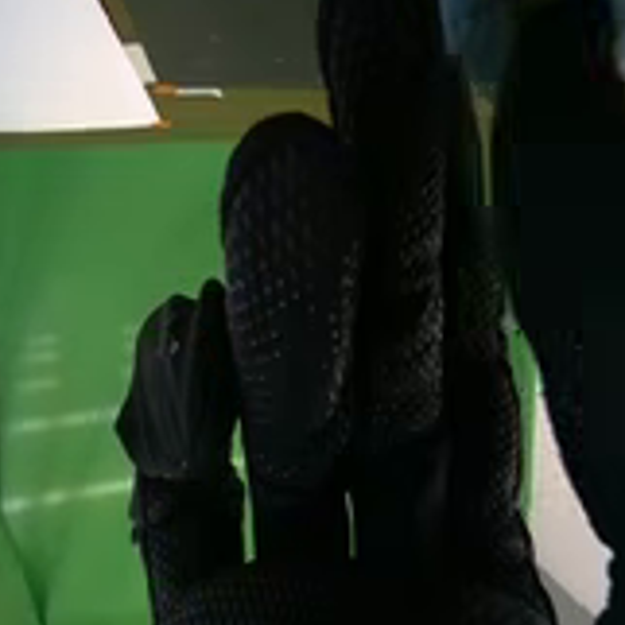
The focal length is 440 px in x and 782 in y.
The distance between the camera and point (56,537) comes out to one hundred twenty-one centimetres.
The camera sees point (188,157) at a depth of one hundred twenty-three centimetres.
The estimated distance from point (110,188) to point (56,537) is fifty-five centimetres.
Measured point to point, point (176,176) and point (215,164) are eleven centimetres apart.
The distance of point (5,409) from point (188,157) is about fifty-nine centimetres.
Measured from the camera, point (110,188) is one hundred twenty centimetres away.
